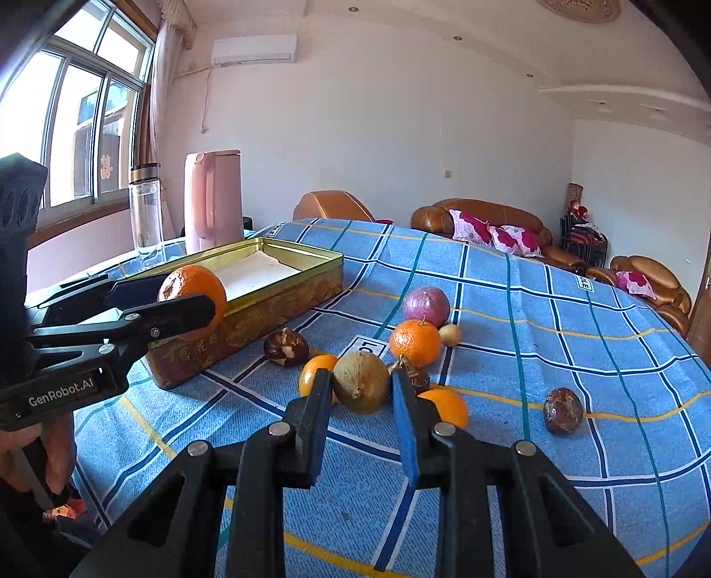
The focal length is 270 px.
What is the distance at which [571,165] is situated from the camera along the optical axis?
2.91 m

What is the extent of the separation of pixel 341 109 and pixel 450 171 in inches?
52.80

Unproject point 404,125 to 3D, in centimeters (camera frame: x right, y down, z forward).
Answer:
(46.2, -182.0, 228.5)

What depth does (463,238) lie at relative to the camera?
2.25 meters

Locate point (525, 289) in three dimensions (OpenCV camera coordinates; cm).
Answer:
(25.7, -2.6, 36.4)

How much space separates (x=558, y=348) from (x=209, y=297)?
0.36 metres

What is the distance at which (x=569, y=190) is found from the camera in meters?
3.08

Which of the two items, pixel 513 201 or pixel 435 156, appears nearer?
pixel 435 156

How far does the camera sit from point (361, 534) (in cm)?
10.4

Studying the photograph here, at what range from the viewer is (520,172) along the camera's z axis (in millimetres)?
2786

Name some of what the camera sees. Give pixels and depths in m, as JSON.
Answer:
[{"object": "dark fruit", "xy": [285, 347], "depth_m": 0.225}, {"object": "brownish-green round fruit", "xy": [361, 383], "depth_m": 0.109}, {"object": "tin", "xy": [249, 307], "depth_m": 0.245}, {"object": "purple onion", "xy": [425, 307], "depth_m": 0.269}]

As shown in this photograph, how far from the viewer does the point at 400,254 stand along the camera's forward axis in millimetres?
451

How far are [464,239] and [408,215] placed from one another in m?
0.73

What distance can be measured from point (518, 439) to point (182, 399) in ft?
0.86

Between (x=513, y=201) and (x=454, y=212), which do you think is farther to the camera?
(x=513, y=201)

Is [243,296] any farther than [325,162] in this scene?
No

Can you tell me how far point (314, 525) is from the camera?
0.11 m

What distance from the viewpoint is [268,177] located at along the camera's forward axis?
2217 millimetres
